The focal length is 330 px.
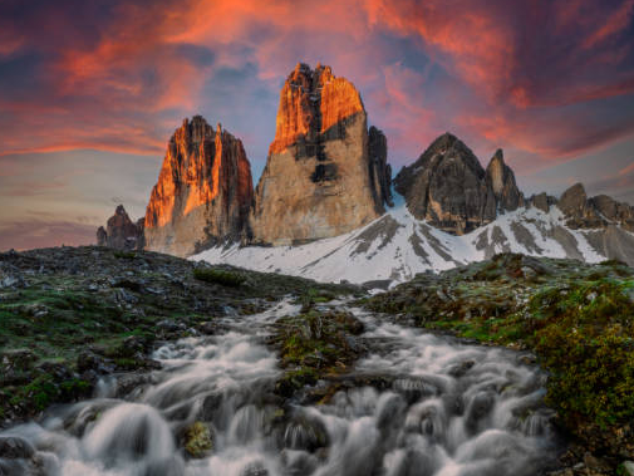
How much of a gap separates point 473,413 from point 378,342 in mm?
6958

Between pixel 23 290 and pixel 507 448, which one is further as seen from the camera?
pixel 23 290

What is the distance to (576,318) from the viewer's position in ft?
41.1

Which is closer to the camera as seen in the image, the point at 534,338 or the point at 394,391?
the point at 394,391

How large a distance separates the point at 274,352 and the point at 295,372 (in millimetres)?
3547

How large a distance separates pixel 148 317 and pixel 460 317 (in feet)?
56.9

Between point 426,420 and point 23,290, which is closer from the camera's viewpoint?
point 426,420

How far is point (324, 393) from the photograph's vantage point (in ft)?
32.6

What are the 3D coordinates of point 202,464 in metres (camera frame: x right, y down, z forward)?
(-2.72, 5.38, 7.77)

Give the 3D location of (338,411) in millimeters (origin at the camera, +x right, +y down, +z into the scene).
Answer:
(589, 4947, 9438)

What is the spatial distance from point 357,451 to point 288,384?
9.28 feet

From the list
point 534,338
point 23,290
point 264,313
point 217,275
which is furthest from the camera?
point 217,275

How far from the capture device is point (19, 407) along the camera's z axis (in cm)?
825

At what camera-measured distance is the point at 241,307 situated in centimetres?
2681

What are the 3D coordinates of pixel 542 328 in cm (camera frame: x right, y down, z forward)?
(896, 364, 1350)

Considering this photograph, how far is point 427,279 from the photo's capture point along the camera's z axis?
4240 cm

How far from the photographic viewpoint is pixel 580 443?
701 cm

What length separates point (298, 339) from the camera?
14.6 metres

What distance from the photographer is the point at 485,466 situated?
7529 mm

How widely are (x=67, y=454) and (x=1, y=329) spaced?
7215 millimetres

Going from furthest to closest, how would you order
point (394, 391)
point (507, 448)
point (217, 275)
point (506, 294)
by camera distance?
point (217, 275) → point (506, 294) → point (394, 391) → point (507, 448)

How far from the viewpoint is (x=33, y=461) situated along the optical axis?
689 centimetres

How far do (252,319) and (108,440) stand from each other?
47.5 ft
